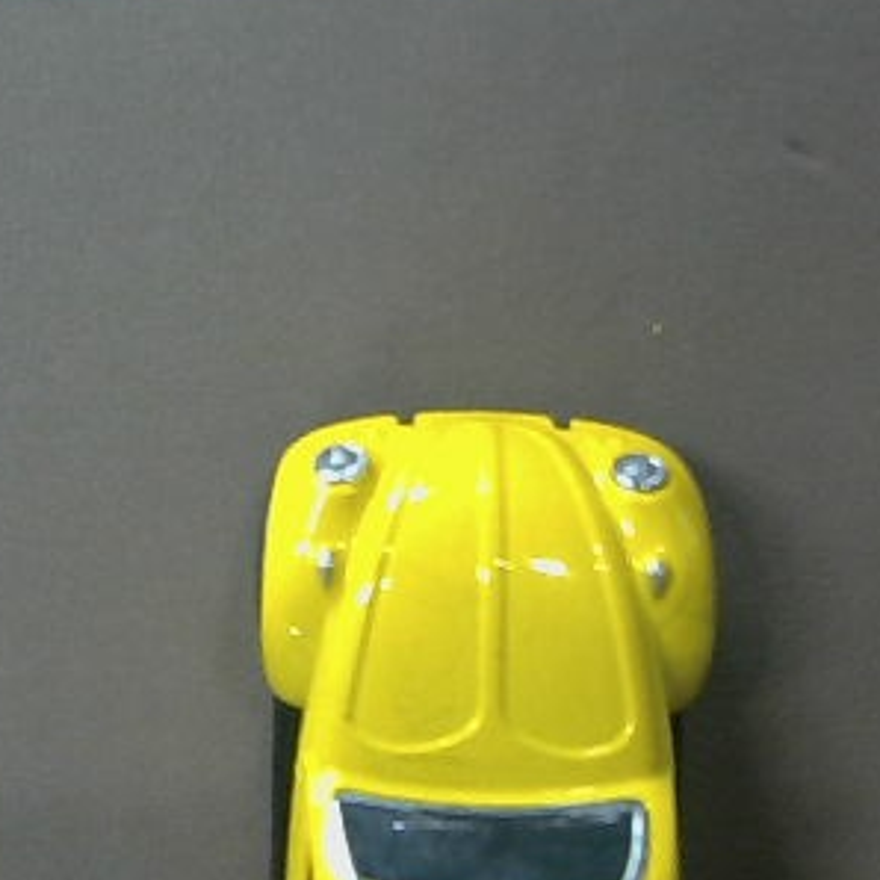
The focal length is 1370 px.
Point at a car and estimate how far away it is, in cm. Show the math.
Pixel: (488, 583)
Edge pixels: (265, 672), (674, 713)
Span in the image = √((674 - 265)² + (713 - 672)²) = 411 px
Actual span ≈ 4.1 cm
Depth = focal length · actual span / span in the image = 1370 · 4.1 / 411 = 13.7 cm
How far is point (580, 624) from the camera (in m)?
0.123
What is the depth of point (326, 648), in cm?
12.6
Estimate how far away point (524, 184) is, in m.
0.160
